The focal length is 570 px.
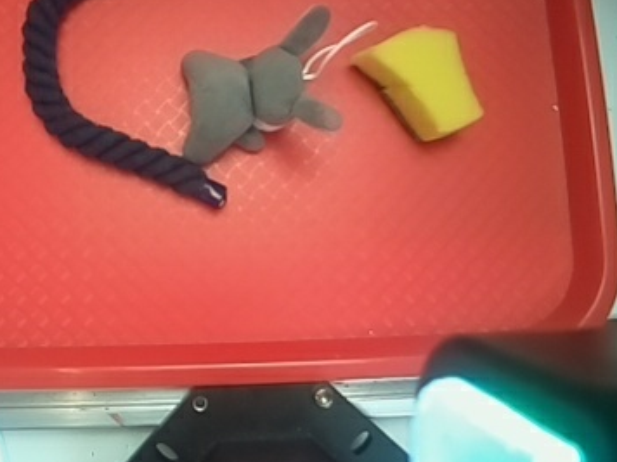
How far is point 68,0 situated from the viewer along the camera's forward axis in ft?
0.926

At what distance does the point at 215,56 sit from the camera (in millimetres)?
278

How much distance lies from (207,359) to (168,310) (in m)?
0.031

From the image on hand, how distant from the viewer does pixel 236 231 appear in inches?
11.59

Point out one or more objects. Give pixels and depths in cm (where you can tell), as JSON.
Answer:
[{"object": "dark blue rope", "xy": [42, 61]}, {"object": "yellow sponge block", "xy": [423, 82], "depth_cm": 28.8}, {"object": "red tray", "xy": [205, 298], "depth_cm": 28.9}, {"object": "grey plush toy", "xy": [248, 99], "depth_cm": 27.0}]

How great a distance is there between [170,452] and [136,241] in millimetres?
105

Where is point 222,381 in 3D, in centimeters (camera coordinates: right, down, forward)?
(-4.1, 7.4, 27.9)

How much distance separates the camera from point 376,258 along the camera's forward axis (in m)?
0.307

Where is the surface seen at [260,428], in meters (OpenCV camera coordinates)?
(-0.022, 0.095, 0.275)

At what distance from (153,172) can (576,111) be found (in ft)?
0.751

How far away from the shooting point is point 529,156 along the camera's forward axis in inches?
12.89

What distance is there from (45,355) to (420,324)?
0.192m

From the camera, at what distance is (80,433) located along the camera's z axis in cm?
27.7

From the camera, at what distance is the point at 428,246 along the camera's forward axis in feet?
1.026

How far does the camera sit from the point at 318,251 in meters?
0.302
